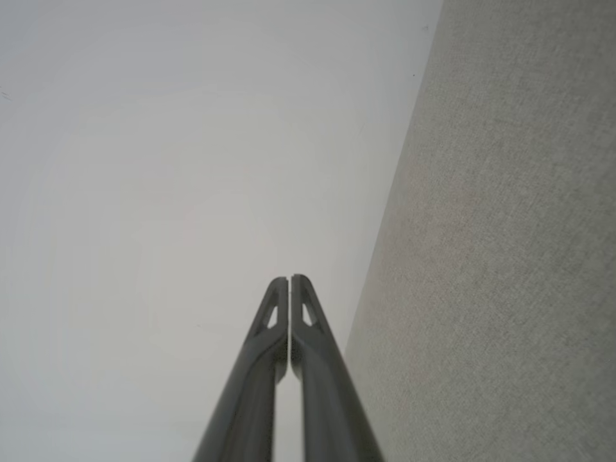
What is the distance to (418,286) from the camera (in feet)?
1.012

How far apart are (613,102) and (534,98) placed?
0.049 metres

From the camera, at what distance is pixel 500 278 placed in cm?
20.3

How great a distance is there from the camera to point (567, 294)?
160 millimetres

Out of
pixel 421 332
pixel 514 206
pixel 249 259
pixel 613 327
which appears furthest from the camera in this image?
pixel 249 259

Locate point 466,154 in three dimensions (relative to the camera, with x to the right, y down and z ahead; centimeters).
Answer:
(12.1, -5.9, 25.2)

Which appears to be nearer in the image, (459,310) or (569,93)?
(569,93)

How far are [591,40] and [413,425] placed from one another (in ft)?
1.031

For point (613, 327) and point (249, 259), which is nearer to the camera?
point (613, 327)

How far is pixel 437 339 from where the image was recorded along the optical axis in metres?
0.267

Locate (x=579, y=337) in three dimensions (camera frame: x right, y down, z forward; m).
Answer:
(0.127, 0.050, 0.153)

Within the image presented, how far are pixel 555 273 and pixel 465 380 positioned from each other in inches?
4.17

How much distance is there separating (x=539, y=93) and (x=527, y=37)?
0.140 ft

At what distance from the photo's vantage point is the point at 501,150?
21.1 centimetres

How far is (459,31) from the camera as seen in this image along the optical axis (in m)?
0.284

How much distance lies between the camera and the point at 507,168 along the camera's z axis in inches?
8.05

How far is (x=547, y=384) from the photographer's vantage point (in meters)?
0.168

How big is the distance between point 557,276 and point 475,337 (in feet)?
0.251

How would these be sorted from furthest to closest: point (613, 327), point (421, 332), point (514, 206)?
1. point (421, 332)
2. point (514, 206)
3. point (613, 327)

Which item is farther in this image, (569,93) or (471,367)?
(471,367)

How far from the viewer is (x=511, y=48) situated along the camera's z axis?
8.28 inches

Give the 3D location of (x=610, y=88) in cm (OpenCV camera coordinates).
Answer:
(13.4, -6.3, 14.2)
